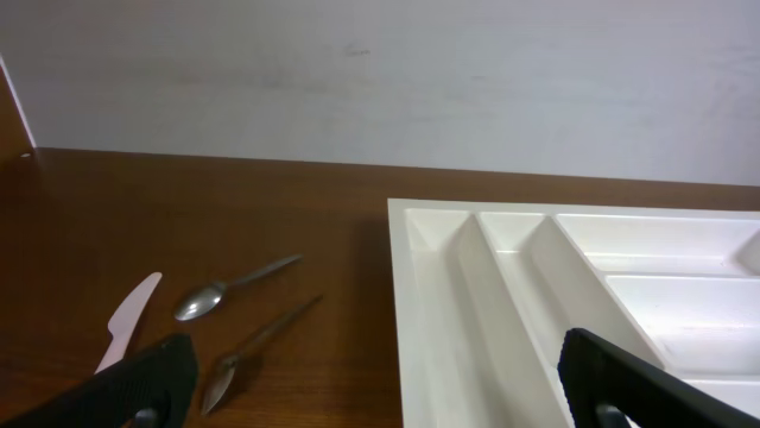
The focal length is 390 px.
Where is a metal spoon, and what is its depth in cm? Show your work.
Pixel: (204, 297)
Edges: (175, 314), (293, 255)
Size in pixels = sqrt((293 - 175)^2 + (314 - 255)^2) = 132 px
Actual size: about 12.0 cm
Distance = focal length * actual size / size in pixels = 390 * 12.0 / 132 = 35.5 cm
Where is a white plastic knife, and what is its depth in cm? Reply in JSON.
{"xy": [122, 322], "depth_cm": 31.4}
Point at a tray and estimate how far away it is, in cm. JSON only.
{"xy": [660, 295], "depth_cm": 36.0}
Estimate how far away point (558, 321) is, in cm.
34.9
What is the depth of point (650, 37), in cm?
52.4
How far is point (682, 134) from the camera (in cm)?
59.2
